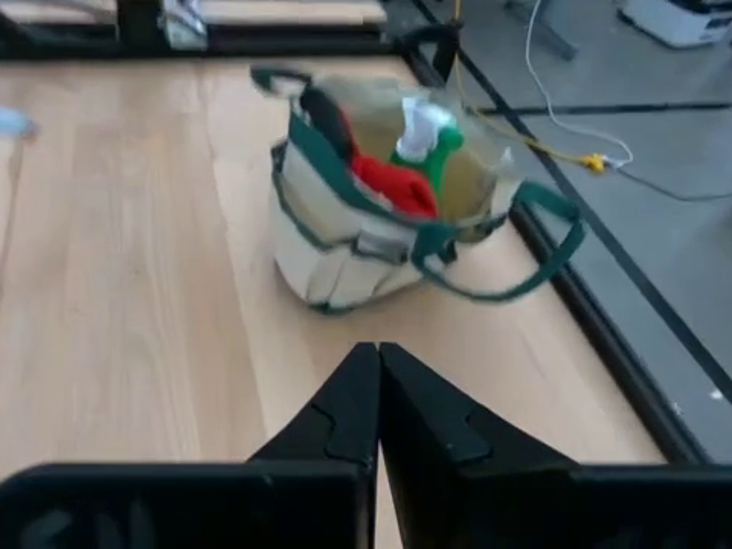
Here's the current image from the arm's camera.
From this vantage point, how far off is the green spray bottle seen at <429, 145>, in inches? 14.2 inches.
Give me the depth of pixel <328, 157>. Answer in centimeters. 33.2 centimeters.
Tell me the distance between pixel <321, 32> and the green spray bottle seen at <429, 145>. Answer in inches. 18.3 inches.
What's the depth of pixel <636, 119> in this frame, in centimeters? 253.0 centimeters.
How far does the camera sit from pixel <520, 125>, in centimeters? 230.6 centimeters.
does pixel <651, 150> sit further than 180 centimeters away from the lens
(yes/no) Yes.
